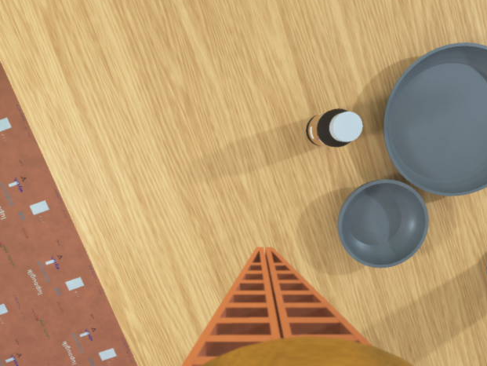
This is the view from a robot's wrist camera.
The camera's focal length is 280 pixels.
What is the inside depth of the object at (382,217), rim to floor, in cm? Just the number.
2.6
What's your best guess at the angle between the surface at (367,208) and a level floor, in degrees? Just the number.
0
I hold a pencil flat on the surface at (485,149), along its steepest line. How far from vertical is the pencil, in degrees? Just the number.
90
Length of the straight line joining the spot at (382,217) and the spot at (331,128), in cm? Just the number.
17.8
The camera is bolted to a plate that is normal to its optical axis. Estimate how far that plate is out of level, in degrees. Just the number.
9
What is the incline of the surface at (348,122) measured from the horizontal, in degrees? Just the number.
0
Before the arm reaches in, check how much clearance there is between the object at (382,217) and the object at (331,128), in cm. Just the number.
6.4
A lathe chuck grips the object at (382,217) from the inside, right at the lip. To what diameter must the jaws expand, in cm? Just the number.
11.0
